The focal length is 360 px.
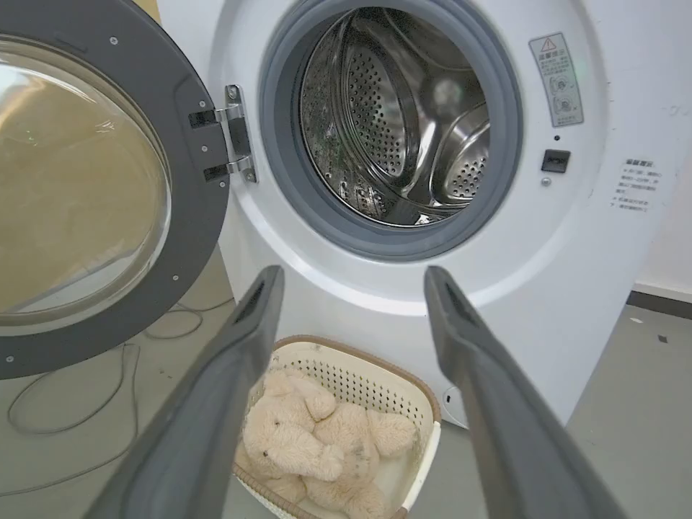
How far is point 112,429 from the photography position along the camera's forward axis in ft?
2.146

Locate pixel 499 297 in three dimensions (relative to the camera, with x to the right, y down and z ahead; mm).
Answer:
(187, 46, 430)

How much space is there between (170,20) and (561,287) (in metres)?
0.602

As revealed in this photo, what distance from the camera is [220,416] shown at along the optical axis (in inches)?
2.64

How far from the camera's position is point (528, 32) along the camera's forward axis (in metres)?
0.302

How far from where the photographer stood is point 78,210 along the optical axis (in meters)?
0.387

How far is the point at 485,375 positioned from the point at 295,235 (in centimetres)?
51.3

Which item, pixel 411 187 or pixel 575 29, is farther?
pixel 411 187

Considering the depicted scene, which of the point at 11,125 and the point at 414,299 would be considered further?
the point at 414,299

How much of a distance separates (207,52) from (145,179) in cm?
18.8

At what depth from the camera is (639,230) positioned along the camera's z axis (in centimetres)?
31.8

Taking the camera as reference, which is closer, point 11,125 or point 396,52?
point 11,125

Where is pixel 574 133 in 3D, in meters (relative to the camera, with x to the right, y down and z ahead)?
(0.214, -0.118, 0.322)

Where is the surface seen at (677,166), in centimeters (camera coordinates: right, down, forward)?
(27.7, -7.7, 28.2)

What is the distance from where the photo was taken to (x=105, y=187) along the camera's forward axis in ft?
1.303

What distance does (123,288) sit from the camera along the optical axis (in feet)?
1.480

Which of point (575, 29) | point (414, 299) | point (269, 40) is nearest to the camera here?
point (575, 29)

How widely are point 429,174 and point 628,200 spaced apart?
515mm

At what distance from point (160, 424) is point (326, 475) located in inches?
18.11

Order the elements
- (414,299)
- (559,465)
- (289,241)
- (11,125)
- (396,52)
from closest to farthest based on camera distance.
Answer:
(559,465) < (11,125) < (414,299) < (289,241) < (396,52)

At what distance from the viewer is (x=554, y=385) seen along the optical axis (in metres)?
0.453

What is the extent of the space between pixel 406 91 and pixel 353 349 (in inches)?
20.70

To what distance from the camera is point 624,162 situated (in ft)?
0.981
